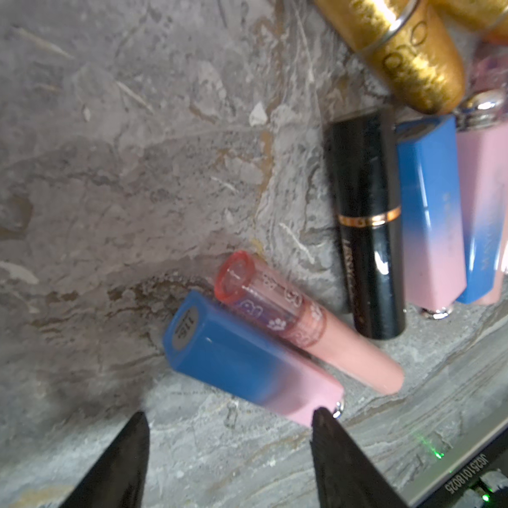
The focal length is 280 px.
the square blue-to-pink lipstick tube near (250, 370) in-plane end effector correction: 0.6 cm to the right, then 1.7 cm up.
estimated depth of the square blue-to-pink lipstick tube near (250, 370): 9.1 cm.
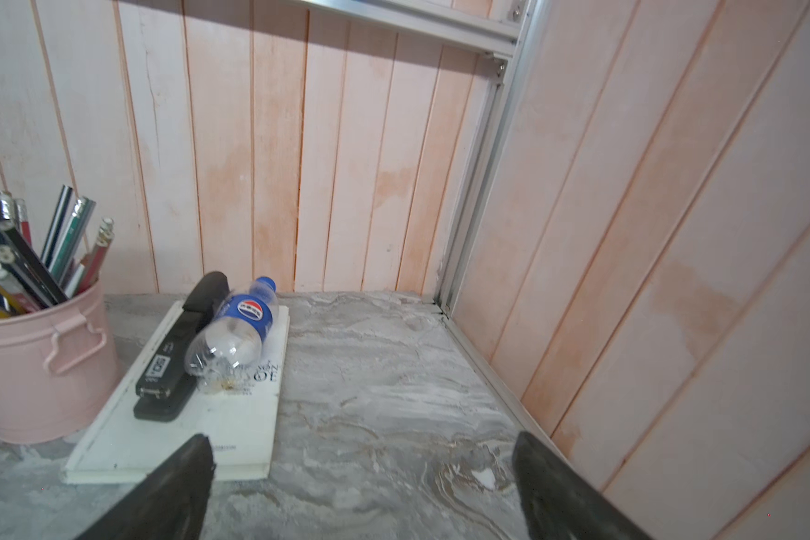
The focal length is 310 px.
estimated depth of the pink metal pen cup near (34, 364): 23.4 cm.
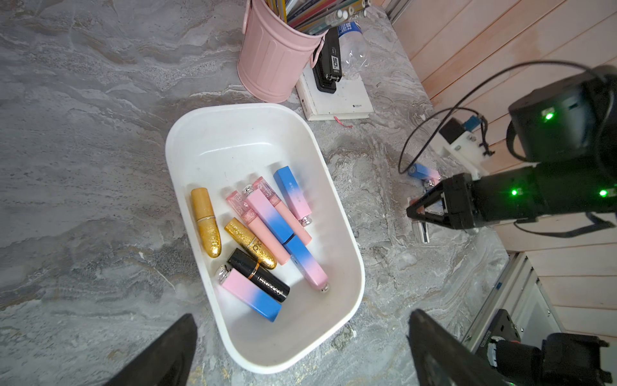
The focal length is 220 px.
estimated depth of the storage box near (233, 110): 23.4 cm.
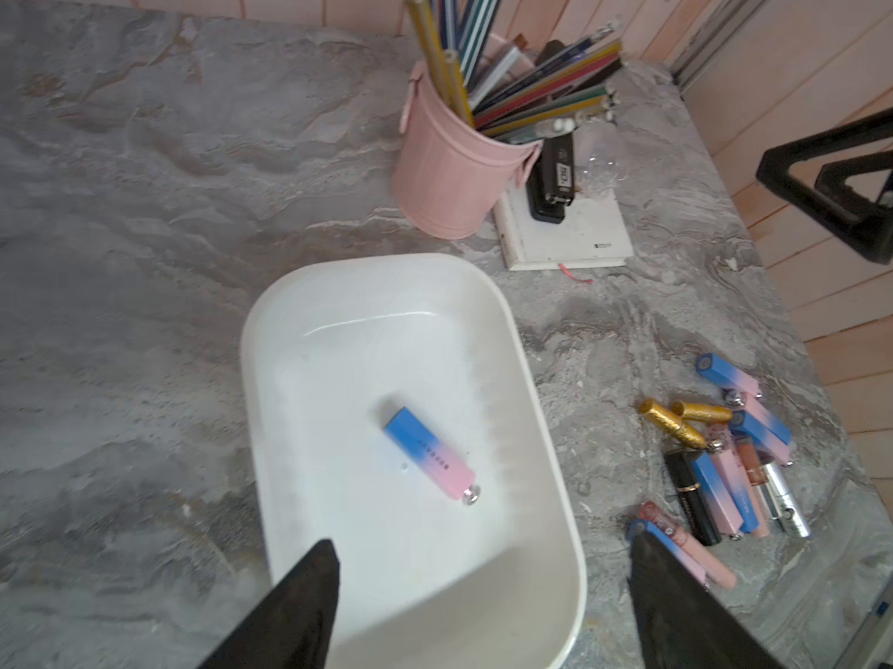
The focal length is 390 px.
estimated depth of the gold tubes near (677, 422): 36.9 cm.
